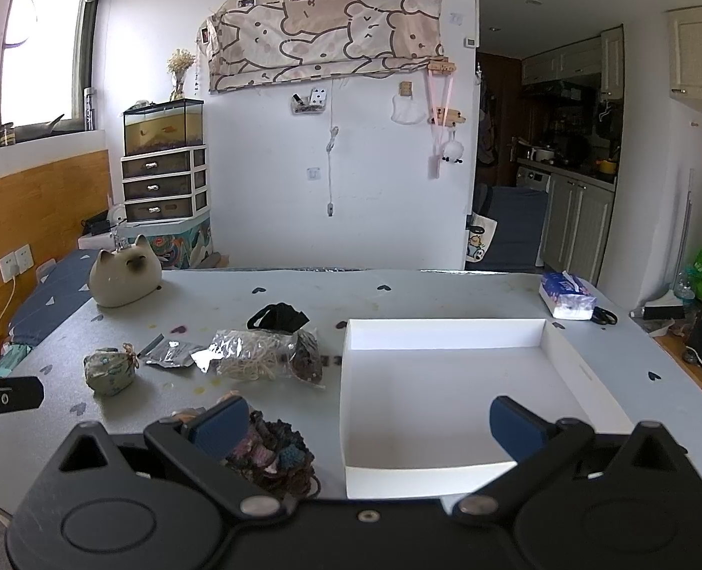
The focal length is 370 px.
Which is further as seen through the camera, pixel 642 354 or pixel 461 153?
pixel 461 153

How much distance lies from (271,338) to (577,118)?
351.4 centimetres

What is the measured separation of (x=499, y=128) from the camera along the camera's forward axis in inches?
130.25

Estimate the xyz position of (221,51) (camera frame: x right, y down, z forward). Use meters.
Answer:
(-0.550, -0.983, 1.270)

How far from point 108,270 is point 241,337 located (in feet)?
1.331

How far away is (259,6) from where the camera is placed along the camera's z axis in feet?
3.980

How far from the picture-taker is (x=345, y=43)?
1.270 metres

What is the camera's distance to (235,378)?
0.480 metres

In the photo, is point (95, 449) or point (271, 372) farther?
point (271, 372)

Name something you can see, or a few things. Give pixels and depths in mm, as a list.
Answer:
- white open box (455, 385): 467 mm
- foil packet (172, 353): 527 mm
- black strap (277, 316): 524 mm
- dark crocheted scrunchie (274, 458): 311 mm
- tissue pack (567, 295): 617 mm
- floral fabric pouch (110, 371): 421 mm

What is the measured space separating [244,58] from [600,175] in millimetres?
2213

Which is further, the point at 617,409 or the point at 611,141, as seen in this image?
the point at 611,141

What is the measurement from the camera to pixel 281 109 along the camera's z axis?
4.646 ft

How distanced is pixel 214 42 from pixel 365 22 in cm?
62.3

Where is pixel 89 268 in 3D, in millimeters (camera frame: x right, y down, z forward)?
(-921, -71, 1077)

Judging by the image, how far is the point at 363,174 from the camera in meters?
1.527

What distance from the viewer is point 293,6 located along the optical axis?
1.215 m

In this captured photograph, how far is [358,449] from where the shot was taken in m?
0.373
